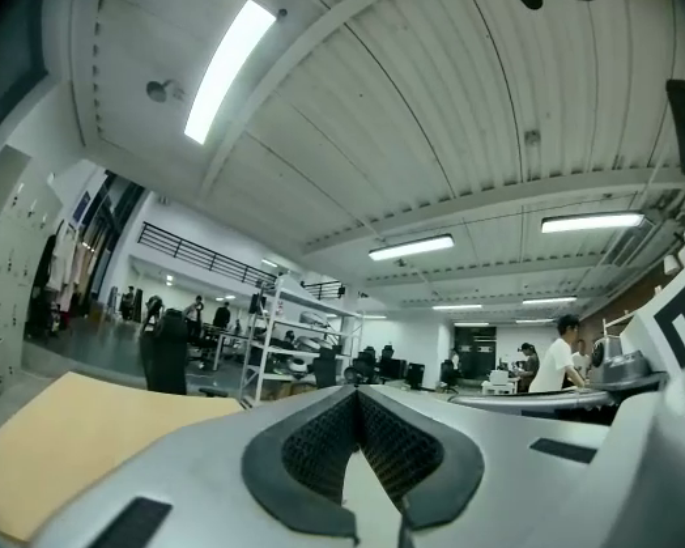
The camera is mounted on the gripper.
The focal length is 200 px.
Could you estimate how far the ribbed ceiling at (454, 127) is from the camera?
About 1.22 m from the camera.
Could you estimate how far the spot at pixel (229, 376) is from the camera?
About 3.14 m from the camera.
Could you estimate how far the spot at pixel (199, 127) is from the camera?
About 1.15 m from the camera.
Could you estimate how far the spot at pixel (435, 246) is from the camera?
About 2.19 m from the camera.
